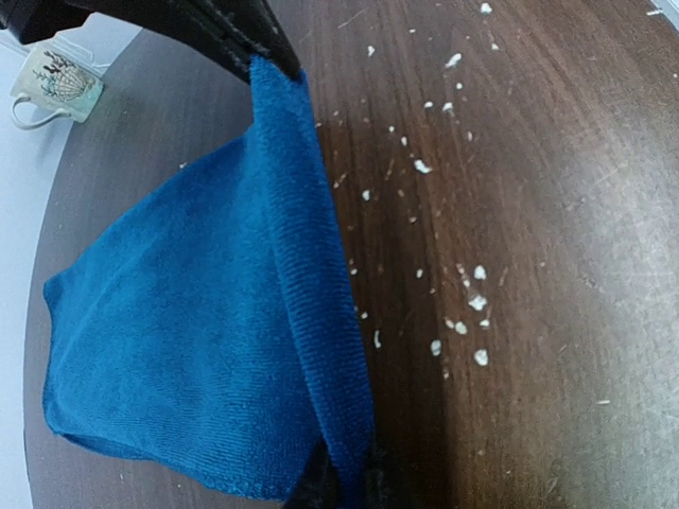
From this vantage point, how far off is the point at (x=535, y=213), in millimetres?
It's roughly 90mm from the lens.
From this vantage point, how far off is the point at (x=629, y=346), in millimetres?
It's roughly 70mm from the lens.
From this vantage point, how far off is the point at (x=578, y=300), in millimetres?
It's roughly 79mm from the lens.
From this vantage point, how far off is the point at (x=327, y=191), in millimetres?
It's roughly 98mm from the lens.
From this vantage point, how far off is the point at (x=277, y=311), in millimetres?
It's roughly 119mm from the lens.
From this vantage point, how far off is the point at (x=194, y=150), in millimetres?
It's roughly 190mm from the lens.
